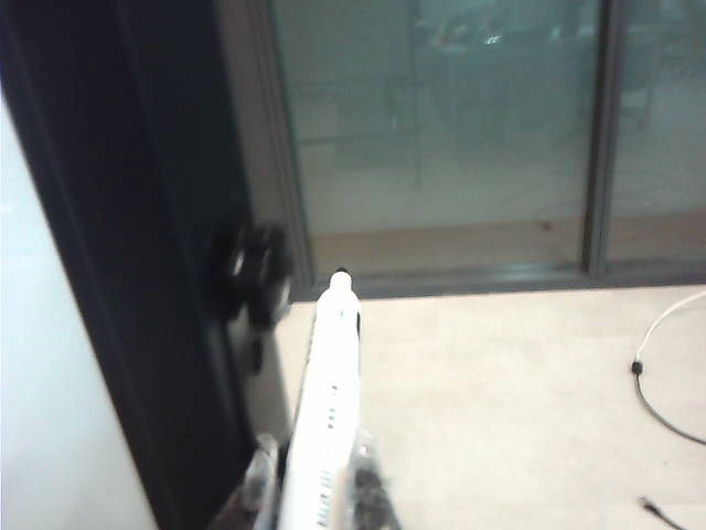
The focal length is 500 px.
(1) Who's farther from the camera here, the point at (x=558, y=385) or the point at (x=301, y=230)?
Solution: the point at (x=301, y=230)
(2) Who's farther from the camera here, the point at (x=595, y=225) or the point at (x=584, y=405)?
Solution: the point at (x=595, y=225)
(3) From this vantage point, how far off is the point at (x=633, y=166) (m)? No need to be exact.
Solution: ~1.7 meters
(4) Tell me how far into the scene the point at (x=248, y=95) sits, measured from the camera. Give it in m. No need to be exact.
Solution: ~1.6 meters
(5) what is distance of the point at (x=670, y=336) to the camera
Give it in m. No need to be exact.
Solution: ~1.5 meters
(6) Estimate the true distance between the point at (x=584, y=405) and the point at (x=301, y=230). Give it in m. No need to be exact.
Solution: ~1.0 meters
